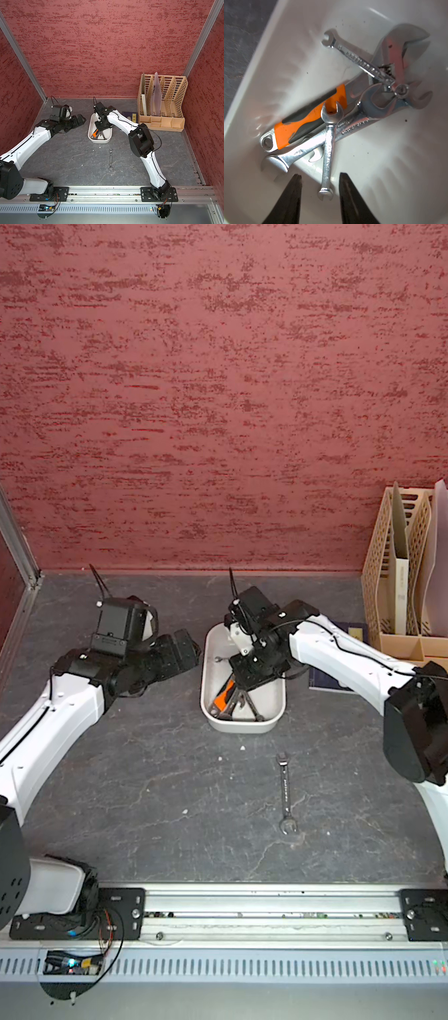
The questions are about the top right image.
Could you tell me how far to the left or right the orange-handled adjustable wrench at pixel (302, 124) is from the fingers, in m?
left: 0.019
What's the horizontal offset of the small open-end wrench at pixel (328, 147) from the tool tip in this view, in m?
right: 0.011
What forward distance along the approach axis separates the fingertips from the small open-end wrench at pixel (328, 147), in m? Number only.
0.050
Teleop question: on the wrist feed, do I drive up or down to aim at the orange-handled adjustable wrench at pixel (302, 124)?
up
The orange-handled adjustable wrench at pixel (302, 124) — depth, in m? Number only.
0.142
